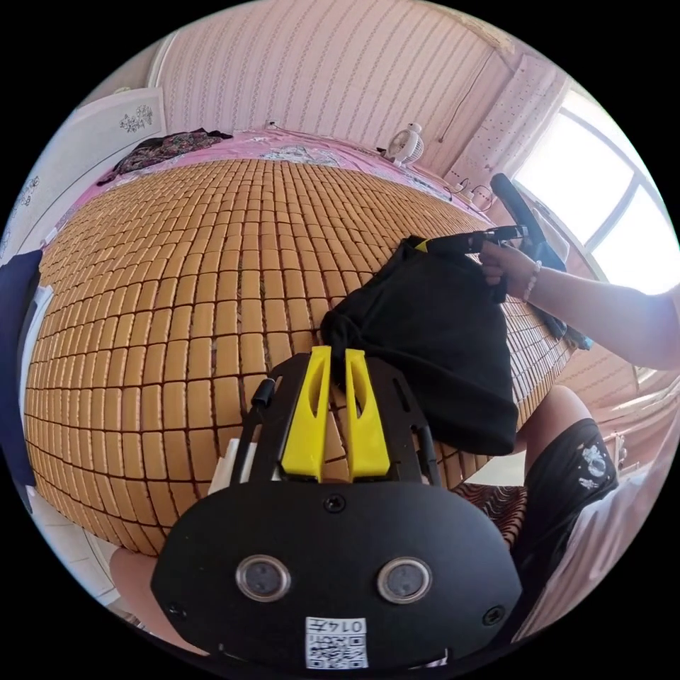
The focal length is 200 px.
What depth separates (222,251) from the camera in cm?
20.8

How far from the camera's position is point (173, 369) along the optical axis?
13.5 cm

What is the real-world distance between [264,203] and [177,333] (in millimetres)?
274

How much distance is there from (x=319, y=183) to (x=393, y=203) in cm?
20.5

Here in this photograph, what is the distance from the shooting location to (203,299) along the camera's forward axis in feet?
0.563

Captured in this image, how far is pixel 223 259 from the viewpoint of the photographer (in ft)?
0.658

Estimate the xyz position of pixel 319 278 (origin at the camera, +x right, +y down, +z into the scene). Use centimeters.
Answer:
(-2.8, -8.1, 22.8)

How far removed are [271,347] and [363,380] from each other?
10.8cm

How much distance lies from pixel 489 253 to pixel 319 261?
0.836ft

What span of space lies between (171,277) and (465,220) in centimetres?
96.3

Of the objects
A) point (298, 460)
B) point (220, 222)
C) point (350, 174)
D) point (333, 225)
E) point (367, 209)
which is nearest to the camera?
point (298, 460)

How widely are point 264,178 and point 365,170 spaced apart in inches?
18.38

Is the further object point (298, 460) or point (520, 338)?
point (520, 338)

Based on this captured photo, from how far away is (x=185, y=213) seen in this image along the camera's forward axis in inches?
8.94

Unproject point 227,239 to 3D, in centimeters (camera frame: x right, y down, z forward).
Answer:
(-15.8, -14.5, 22.0)

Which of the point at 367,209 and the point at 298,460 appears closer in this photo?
the point at 298,460

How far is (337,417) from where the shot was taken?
16.1 cm

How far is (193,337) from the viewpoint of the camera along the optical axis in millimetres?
153

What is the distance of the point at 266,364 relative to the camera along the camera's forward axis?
0.540ft

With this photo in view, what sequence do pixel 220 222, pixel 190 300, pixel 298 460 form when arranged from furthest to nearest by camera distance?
pixel 220 222 → pixel 190 300 → pixel 298 460

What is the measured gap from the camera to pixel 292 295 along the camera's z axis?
8.09 inches

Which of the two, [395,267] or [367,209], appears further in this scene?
[367,209]

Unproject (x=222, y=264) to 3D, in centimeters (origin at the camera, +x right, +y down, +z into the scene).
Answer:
(-14.2, -9.5, 19.6)
